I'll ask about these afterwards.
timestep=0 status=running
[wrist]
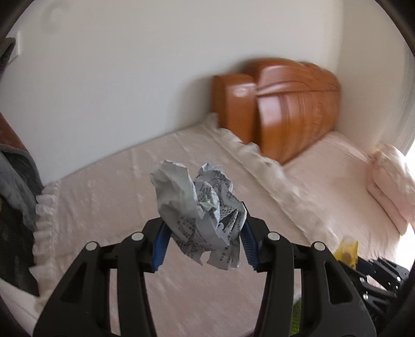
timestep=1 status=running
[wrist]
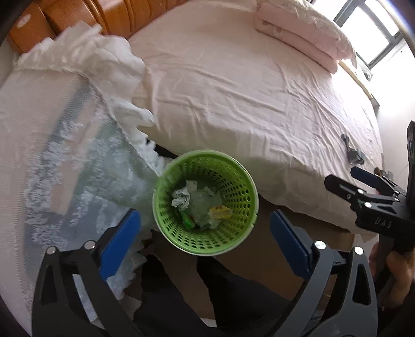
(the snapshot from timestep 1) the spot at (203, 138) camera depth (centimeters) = 46
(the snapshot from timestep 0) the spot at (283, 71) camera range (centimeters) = 53
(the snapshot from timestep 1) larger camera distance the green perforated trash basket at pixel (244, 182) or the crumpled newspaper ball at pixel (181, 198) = crumpled newspaper ball
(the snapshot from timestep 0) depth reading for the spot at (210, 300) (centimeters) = 21
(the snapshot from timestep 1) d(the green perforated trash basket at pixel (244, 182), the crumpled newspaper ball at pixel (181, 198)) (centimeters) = 21
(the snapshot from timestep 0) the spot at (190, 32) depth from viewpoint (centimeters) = 35
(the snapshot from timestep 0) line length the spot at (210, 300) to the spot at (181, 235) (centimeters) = 22
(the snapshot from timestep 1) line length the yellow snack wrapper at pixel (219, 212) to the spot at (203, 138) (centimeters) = 23
